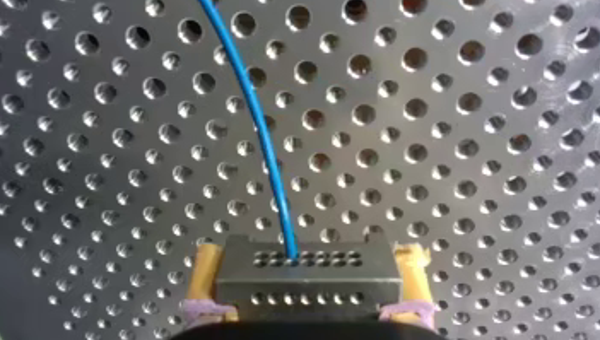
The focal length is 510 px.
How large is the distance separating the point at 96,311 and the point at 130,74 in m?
0.141

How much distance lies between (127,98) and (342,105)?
8.6 centimetres

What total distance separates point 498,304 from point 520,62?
0.126m

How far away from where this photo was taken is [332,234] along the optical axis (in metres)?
0.242

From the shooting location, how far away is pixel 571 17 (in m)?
0.180

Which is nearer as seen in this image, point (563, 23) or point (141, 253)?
point (563, 23)

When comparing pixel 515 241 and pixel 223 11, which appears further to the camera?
pixel 515 241

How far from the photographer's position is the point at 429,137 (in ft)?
0.683

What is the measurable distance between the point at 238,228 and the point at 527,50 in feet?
0.461

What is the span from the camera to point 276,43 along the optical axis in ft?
0.640

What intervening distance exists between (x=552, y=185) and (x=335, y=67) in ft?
0.344

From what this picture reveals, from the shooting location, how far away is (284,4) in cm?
18.5

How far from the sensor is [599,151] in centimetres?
20.6

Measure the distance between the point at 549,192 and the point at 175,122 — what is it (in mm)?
159

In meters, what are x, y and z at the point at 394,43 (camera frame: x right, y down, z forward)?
(0.034, -0.046, 0.189)

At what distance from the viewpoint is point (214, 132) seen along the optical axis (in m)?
0.215

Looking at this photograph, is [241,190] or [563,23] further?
[241,190]

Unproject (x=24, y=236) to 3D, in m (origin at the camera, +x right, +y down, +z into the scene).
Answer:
(-0.133, 0.032, 0.249)

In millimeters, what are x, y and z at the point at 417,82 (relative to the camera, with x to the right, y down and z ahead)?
(45, -33, 196)

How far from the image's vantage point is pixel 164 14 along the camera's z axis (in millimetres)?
189

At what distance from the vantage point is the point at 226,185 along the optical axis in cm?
22.6
